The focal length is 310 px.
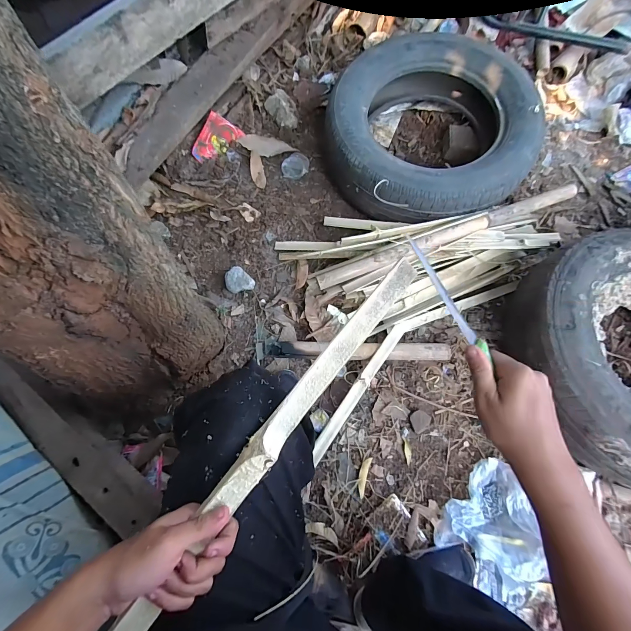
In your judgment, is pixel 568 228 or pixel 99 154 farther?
pixel 568 228

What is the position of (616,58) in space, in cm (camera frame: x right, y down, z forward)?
(108.8, -92.9, 110.9)

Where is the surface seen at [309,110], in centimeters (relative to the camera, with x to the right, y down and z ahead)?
(-2.3, -74.0, 110.6)

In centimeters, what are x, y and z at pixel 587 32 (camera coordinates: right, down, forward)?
(100.1, -104.2, 113.0)

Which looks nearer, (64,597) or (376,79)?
(64,597)

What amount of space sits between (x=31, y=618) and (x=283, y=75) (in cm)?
141.0

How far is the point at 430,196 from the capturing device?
31.52 inches

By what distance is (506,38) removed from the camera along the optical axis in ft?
4.046

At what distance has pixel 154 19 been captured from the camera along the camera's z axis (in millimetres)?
746

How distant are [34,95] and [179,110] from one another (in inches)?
29.61

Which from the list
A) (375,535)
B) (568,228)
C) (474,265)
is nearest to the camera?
(375,535)

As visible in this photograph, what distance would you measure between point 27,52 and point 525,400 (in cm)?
56.3

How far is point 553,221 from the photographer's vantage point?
972 millimetres

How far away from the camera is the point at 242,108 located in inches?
41.51

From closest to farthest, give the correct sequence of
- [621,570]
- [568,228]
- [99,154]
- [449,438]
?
1. [621,570]
2. [99,154]
3. [449,438]
4. [568,228]

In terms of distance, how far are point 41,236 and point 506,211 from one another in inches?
37.87

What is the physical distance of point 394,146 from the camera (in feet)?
3.530

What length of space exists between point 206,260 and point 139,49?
0.531 meters

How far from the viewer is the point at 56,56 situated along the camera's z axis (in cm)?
64.2

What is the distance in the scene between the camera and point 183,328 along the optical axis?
0.595 m

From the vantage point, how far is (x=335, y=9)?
1.166m

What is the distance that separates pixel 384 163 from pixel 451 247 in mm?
289

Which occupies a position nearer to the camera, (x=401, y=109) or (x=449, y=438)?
(x=449, y=438)
